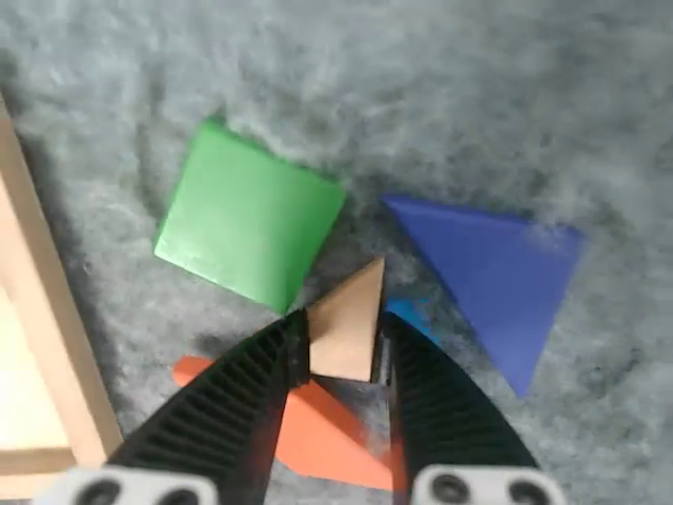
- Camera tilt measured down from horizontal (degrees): 67
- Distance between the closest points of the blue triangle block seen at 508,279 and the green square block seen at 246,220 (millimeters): 10
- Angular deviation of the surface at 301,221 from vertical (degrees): 85
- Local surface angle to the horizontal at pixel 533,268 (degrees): 11
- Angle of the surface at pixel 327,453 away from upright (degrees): 85
